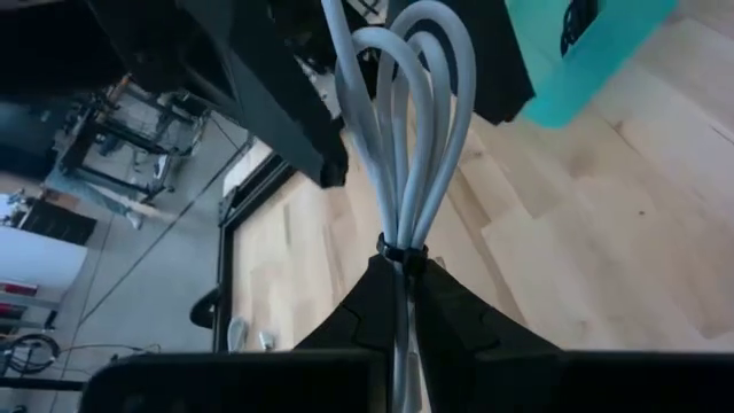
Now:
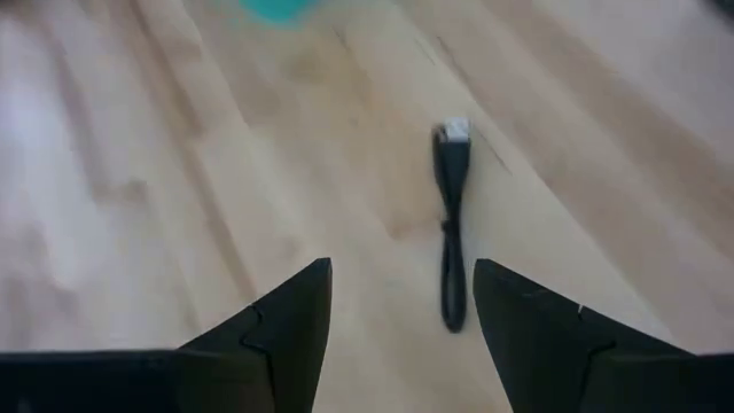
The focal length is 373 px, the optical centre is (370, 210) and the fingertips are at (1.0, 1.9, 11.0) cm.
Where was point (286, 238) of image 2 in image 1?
[577, 320]
